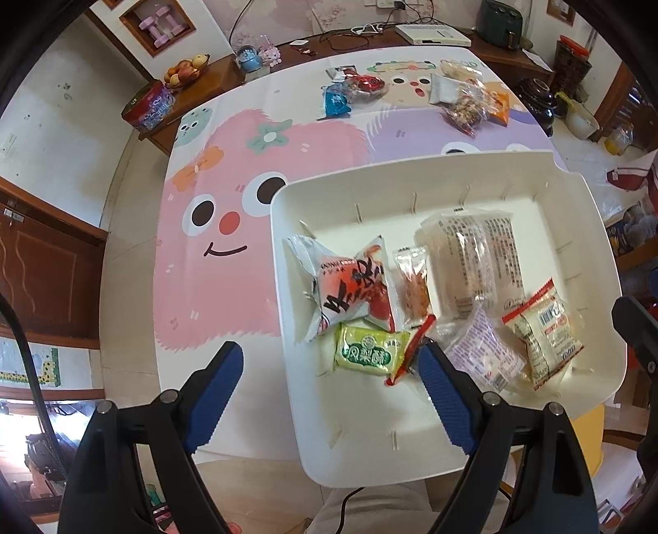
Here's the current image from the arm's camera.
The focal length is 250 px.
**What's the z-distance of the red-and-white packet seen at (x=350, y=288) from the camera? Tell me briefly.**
Depth: 7.4 inches.

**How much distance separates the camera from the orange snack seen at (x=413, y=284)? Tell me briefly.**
Its depth is about 8.6 inches.

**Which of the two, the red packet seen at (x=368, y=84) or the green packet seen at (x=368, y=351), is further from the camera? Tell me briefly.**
The red packet is the more distant one.

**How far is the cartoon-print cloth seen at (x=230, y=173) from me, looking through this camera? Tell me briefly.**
Its depth is about 13.1 inches.

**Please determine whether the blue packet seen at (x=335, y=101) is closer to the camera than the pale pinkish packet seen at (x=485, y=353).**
No

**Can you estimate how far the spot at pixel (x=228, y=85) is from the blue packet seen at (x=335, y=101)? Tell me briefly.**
Looks like 34.2 inches.

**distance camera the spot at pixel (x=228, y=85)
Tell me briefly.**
Depth: 30.9 inches.

